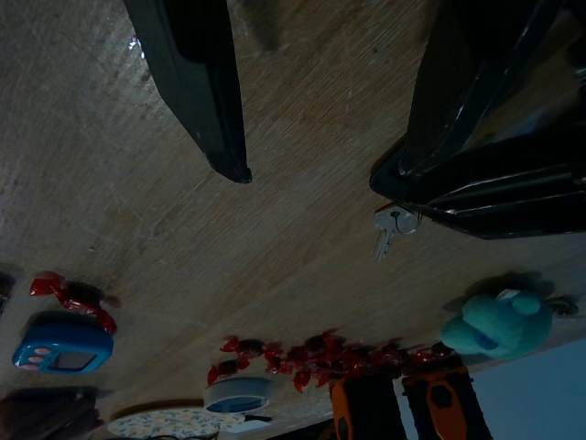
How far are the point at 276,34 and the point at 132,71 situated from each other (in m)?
0.049

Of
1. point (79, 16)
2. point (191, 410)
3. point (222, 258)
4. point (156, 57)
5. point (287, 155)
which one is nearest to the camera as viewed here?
point (156, 57)

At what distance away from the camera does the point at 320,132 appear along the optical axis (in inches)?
5.90

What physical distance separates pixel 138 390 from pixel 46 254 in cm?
28.1

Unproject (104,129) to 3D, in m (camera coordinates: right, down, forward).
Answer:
(-0.071, -0.035, 0.136)

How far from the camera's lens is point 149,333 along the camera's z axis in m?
0.287

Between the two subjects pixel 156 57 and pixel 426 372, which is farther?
pixel 426 372

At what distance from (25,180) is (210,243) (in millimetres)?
88

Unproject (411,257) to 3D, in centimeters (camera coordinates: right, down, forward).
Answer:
(7.8, 2.3, 24.3)

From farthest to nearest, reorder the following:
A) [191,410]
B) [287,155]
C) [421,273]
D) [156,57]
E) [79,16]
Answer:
[191,410] > [421,273] > [287,155] > [79,16] > [156,57]

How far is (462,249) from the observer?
243mm

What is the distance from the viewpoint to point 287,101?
136 mm

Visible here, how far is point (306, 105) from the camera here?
0.139m

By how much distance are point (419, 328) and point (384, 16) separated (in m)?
0.312

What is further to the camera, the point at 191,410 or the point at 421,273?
the point at 191,410

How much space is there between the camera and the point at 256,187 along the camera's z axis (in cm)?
17.2

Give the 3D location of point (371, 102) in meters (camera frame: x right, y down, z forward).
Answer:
(0.030, -0.047, 0.141)

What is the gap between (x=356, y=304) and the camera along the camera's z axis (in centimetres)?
29.5

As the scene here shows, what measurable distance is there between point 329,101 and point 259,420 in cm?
58.7

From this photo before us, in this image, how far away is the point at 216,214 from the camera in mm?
184

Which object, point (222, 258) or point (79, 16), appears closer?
point (79, 16)

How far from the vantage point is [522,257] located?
0.857 ft

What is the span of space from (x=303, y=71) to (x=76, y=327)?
0.239 meters
